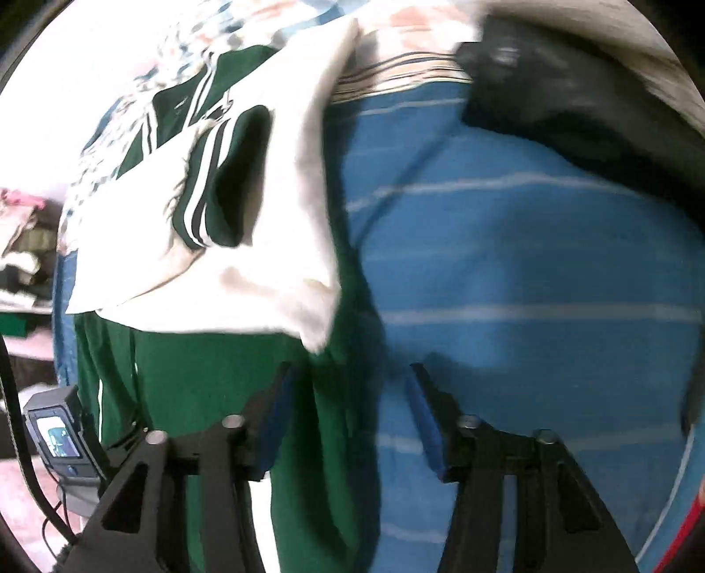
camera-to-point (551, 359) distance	3.9 in
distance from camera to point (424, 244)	5.0 in
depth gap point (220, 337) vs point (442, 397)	2.6 in
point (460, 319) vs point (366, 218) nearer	Point (460, 319)
